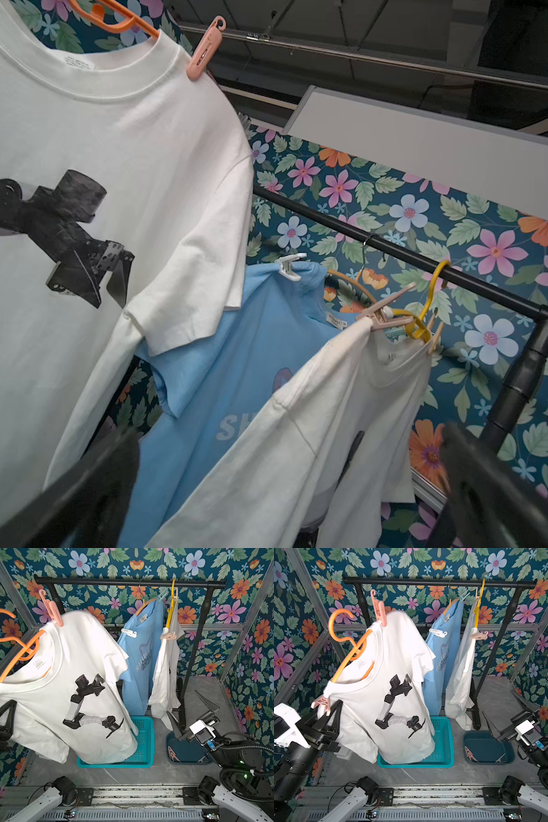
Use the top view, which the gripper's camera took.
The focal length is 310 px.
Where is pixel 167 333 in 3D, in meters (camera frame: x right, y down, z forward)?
(-0.115, 0.061, 0.341)

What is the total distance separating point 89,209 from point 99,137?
7.3 cm

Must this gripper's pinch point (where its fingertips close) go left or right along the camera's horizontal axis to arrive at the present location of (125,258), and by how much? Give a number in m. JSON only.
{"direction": "left", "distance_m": 0.168}

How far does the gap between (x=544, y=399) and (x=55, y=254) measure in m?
0.761

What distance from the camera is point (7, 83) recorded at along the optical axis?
28.6 centimetres

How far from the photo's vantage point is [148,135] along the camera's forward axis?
0.348m

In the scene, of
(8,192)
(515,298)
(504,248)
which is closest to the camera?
(8,192)

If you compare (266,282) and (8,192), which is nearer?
(8,192)

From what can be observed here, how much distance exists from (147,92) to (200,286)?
21.2 cm

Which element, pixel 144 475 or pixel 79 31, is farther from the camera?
pixel 79 31

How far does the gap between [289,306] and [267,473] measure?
22.2cm

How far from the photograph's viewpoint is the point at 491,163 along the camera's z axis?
2.476ft

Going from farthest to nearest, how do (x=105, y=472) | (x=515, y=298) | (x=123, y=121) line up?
(x=515, y=298), (x=123, y=121), (x=105, y=472)

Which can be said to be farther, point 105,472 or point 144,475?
point 144,475

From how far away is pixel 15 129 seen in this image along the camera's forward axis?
0.293 meters

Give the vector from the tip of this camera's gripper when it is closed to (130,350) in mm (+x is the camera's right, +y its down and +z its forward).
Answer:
(-151, 25, 226)

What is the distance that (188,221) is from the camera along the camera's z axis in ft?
1.240

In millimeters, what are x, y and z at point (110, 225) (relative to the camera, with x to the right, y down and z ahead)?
(-177, -49, 337)

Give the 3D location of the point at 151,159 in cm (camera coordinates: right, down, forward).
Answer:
(-13.8, -12.2, 35.1)

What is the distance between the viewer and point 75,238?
12.69 inches

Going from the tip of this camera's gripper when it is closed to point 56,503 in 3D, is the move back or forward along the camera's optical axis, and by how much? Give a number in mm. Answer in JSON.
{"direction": "back", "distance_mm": 23}

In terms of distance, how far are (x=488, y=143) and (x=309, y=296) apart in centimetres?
69.1

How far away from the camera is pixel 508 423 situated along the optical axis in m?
0.337

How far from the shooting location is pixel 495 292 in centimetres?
38.1

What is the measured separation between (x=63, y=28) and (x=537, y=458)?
1.121 m

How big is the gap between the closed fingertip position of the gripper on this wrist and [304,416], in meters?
0.160

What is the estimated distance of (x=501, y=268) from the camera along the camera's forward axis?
1.945 feet
